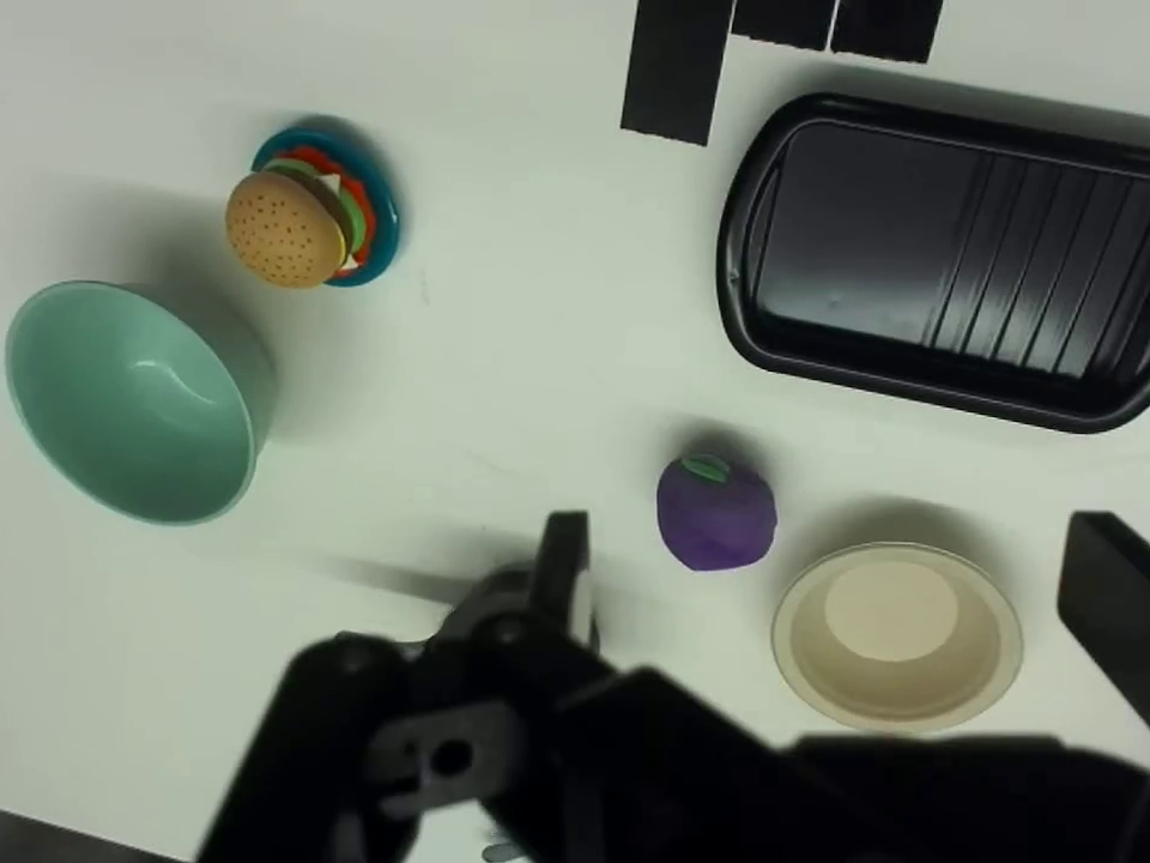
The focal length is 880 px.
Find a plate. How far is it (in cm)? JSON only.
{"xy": [896, 634], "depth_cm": 61.2}
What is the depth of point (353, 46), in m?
0.501
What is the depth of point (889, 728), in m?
0.607
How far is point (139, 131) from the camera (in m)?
0.550
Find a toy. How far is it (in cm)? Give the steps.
Location: (718, 512)
Edges: (709, 450), (723, 569)
Apparent size = √((723 - 709)² + (569 - 450)²) = 120 px
Actual size ≈ 7.4 cm
Depth = focal length · actual size / apparent size = 880 · 7.4 / 120 = 54.3 cm
